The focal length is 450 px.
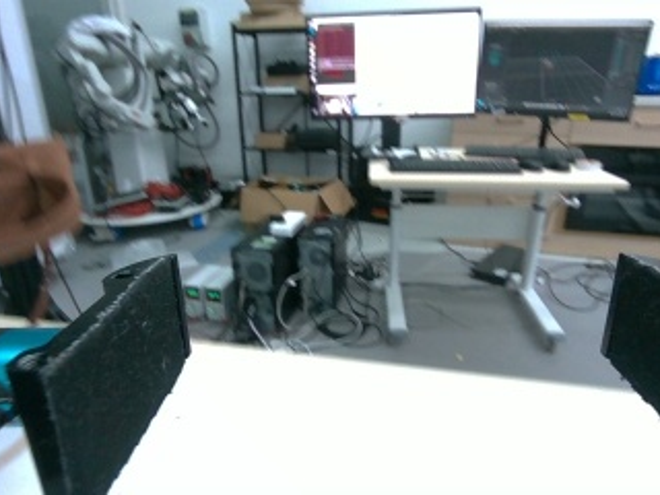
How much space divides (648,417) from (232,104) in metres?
3.341

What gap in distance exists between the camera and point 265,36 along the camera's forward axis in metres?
3.270

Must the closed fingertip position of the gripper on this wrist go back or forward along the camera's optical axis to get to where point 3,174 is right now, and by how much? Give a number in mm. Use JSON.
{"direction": "forward", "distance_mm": 235}

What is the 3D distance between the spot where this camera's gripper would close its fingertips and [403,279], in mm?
2223

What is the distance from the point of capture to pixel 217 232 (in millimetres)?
3000

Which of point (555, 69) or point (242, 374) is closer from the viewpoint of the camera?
point (242, 374)

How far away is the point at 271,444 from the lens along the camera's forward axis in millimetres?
410

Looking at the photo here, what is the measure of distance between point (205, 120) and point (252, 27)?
697 millimetres

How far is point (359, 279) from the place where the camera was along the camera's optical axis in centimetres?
223.4

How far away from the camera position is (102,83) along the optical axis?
252.5cm

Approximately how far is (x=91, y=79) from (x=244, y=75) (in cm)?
115.4

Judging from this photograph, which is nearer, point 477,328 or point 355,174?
point 477,328

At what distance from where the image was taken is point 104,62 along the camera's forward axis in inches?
108.26

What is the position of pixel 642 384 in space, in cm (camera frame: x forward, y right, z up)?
(8.5, 6.1, -2.7)

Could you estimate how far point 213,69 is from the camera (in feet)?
10.927

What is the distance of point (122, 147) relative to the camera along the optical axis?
2.971 m

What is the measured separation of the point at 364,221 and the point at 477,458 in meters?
2.755

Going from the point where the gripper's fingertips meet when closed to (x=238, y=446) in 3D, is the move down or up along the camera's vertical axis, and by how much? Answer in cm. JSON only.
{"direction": "down", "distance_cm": 17.4}

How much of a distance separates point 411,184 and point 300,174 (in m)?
2.160

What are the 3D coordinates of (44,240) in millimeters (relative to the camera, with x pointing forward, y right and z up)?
(352, -220, 6)

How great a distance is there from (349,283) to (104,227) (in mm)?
1700

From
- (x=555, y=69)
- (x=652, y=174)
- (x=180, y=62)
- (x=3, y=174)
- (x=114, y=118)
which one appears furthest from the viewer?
(x=180, y=62)

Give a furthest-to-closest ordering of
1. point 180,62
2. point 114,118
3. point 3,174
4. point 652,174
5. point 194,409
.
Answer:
point 180,62 > point 114,118 > point 652,174 > point 194,409 > point 3,174

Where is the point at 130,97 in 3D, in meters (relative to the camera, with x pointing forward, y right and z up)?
(2.833, -1.240, 0.935)

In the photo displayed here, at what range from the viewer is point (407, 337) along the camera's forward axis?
5.880 feet

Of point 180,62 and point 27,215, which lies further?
point 180,62

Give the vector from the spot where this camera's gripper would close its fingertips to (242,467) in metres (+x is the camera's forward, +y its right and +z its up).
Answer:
(0.274, -0.088, -0.182)
